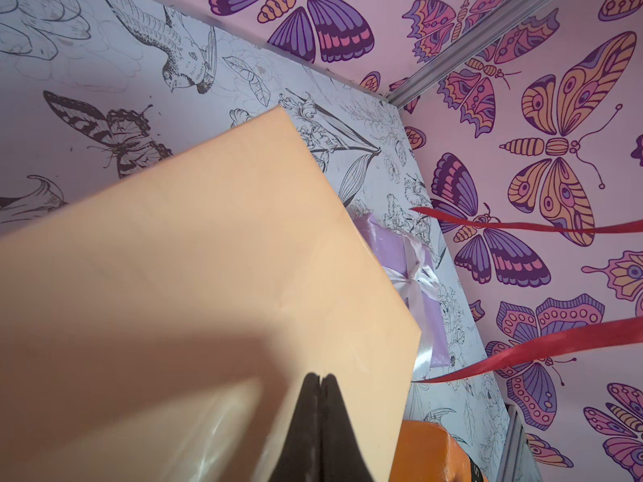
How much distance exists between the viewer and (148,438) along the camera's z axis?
0.073 m

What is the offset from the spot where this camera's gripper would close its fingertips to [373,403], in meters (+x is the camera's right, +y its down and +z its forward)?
(0.025, 0.023, 0.034)

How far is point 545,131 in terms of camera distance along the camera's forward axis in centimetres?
50.6

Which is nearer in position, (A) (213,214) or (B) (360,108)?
(A) (213,214)

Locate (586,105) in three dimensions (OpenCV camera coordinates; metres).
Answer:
(0.462, -0.221, 0.465)

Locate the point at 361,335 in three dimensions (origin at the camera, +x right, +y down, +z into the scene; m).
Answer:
(0.020, 0.044, 0.135)

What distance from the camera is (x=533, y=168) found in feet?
1.723

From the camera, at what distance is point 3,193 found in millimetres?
157

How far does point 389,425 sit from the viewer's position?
0.133m

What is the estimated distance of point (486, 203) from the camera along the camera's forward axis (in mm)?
587

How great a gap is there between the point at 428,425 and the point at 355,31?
0.528 m

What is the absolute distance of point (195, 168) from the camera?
10.0 cm

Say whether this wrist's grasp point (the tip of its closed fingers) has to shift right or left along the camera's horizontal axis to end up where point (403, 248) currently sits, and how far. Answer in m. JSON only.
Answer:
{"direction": "right", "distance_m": 0.091}

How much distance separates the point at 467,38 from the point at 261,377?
701 mm

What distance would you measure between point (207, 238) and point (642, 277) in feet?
2.236

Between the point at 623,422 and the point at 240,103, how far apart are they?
2.657ft

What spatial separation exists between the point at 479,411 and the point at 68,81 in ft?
2.236

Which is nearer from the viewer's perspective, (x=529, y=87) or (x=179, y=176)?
(x=179, y=176)

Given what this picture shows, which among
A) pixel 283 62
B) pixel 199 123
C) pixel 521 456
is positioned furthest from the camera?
pixel 521 456

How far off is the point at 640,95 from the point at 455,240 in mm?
358

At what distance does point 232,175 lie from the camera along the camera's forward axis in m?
0.109

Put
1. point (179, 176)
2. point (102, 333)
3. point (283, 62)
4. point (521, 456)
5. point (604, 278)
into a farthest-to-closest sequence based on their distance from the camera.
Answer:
point (521, 456) > point (604, 278) > point (283, 62) > point (179, 176) > point (102, 333)

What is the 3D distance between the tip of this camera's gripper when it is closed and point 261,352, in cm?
2.5

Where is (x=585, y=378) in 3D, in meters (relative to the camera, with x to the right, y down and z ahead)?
(0.507, 0.246, 0.520)

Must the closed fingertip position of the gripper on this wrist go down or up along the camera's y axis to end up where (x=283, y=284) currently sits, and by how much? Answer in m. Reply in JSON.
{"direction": "up", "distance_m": 0.032}

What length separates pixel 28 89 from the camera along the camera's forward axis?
0.178 m

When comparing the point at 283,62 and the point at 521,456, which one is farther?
the point at 521,456
